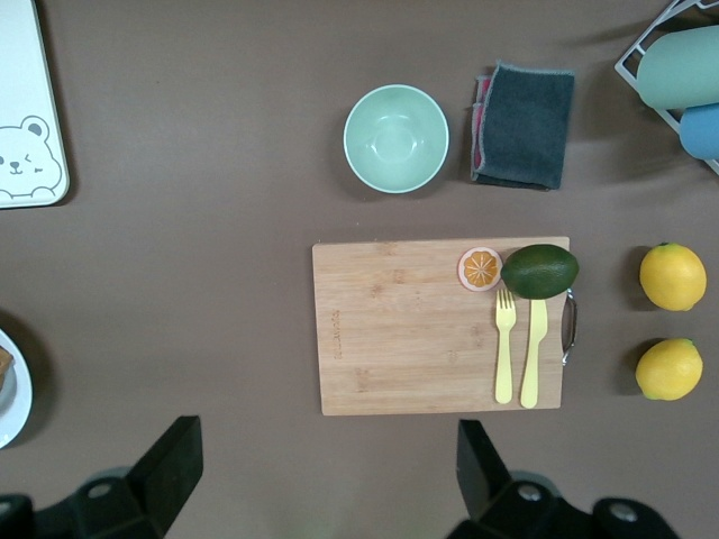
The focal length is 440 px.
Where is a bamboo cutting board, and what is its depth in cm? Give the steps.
Position in the image: (416, 326)
Edges: (440, 240), (446, 412)
Apparent span = sqrt((446 - 440)^2 + (412 - 240)^2) = 172 px
Real span: about 23.7 cm
Depth = focal length * real span / apparent span = 440 * 23.7 / 172 = 60.6 cm
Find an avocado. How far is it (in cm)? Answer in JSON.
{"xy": [539, 271], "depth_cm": 49.8}
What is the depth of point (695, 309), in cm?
57.6
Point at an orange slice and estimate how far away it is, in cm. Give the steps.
Position in the image: (479, 270)
Edges: (479, 247), (479, 291)
Apparent span = 291 - 247 = 44 px
Real span: about 5.6 cm
Depth = focal length * real span / apparent span = 440 * 5.6 / 44 = 56.0 cm
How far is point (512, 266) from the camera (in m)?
0.516
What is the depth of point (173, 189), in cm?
55.9
